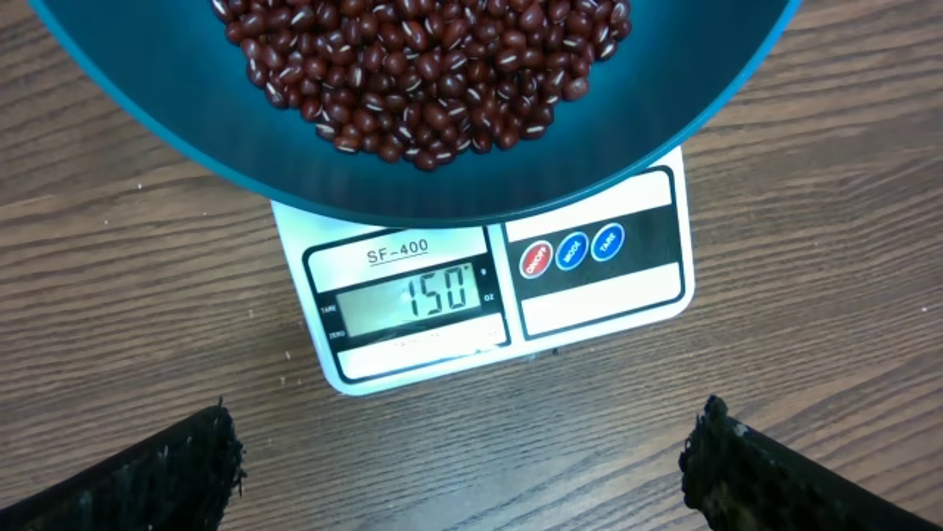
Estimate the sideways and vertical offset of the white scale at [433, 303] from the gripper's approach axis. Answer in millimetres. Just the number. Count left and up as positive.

[15, -21]

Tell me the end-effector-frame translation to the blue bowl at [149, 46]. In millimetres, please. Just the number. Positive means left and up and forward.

[73, 70, 48]

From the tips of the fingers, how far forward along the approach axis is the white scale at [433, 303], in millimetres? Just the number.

88

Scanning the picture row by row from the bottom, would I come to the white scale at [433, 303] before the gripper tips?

no

